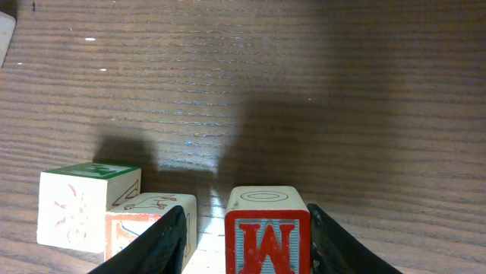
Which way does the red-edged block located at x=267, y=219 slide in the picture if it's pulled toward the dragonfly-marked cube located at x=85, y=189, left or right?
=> Left
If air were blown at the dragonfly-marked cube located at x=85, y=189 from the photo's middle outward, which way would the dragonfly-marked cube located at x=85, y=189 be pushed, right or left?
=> Left
